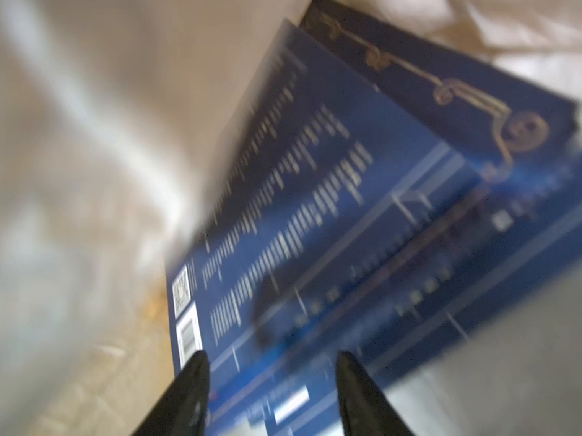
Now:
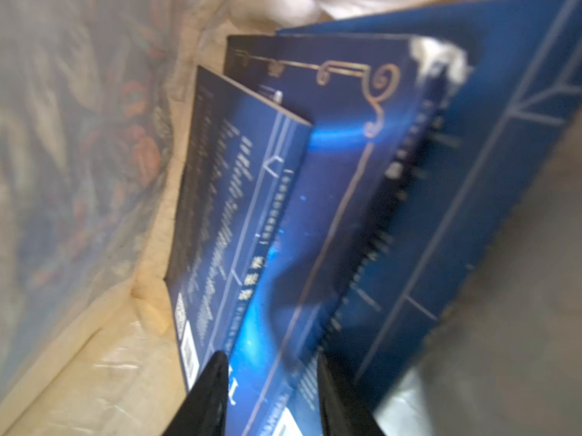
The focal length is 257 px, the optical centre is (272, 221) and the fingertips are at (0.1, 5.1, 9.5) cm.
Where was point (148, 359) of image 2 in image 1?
[138, 346]
